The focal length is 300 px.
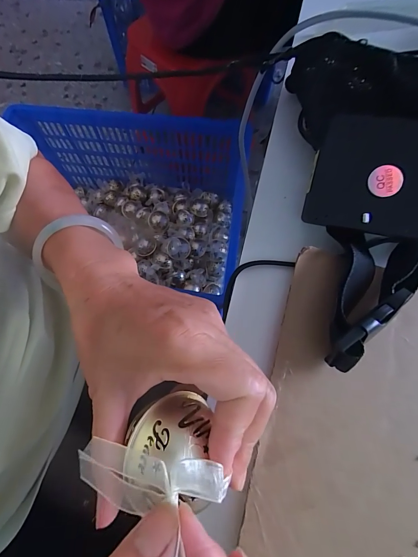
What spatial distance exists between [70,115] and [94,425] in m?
0.87

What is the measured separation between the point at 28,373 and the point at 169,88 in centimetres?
108.5

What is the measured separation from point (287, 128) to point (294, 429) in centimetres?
24.7

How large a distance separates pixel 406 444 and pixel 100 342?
0.629 ft

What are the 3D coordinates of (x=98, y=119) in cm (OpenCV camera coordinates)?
(-30.4, -43.4, 77.9)

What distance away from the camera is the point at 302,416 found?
0.20 meters

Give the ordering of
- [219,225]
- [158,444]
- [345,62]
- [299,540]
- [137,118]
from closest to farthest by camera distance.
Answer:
[158,444]
[299,540]
[345,62]
[137,118]
[219,225]

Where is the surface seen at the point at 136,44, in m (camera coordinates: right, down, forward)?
(-0.238, -0.757, 0.926)

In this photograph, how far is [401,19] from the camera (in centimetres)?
32.2

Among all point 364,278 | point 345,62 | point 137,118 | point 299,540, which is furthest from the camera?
point 137,118

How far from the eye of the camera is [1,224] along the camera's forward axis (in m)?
0.24

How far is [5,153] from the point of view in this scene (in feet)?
0.70

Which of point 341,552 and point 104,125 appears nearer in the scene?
point 341,552

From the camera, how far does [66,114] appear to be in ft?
2.54

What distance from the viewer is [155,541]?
0.12 metres

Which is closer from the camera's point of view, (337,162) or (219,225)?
(337,162)

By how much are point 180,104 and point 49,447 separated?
1.16 metres

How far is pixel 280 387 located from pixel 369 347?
6.5 cm

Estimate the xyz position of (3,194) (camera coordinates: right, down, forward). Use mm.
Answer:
(-166, -68, 225)

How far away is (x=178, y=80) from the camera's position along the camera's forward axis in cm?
98.8

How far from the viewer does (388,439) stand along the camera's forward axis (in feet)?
0.66

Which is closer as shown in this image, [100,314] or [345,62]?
[100,314]

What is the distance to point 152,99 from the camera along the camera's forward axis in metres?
1.12
